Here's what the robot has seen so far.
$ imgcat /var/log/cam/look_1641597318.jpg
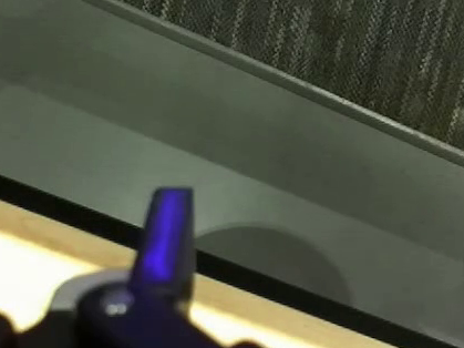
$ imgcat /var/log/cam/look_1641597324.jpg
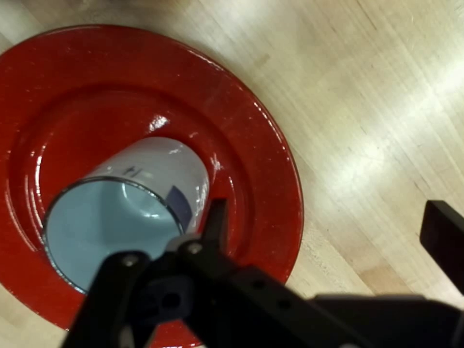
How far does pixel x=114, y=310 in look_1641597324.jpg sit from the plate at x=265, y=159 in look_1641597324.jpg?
17 cm.
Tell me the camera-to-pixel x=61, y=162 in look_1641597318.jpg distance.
141 cm.
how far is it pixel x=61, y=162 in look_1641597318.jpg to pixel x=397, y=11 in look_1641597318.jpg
62 cm.
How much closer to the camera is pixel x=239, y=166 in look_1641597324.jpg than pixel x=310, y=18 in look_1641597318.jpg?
107 cm.
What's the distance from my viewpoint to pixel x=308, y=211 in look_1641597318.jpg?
143 cm.
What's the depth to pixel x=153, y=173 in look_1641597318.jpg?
141 cm.
